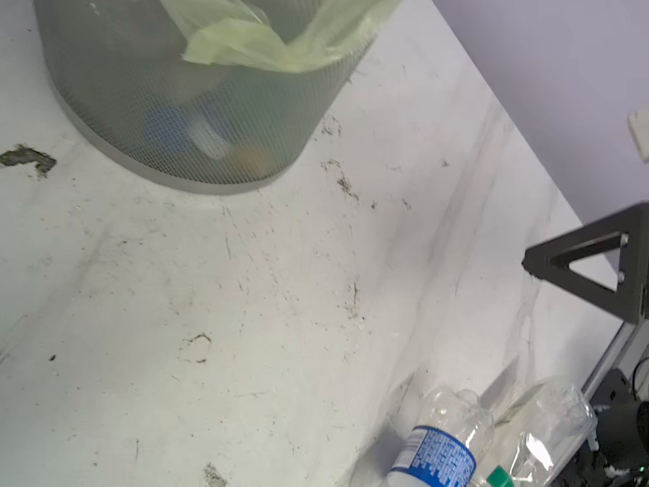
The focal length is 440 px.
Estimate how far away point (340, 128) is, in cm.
47.9
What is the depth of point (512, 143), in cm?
64.5
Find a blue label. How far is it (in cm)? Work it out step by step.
Location: (438, 462)
Edge pixels: (426, 483), (456, 439)
Span in the image = sqrt((456 - 426)^2 + (483 - 439)^2) = 53 px
True span ≈ 3.8 cm
Depth = focal length * true span / span in the image = 440 * 3.8 / 53 = 31.5 cm
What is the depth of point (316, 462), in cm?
34.0
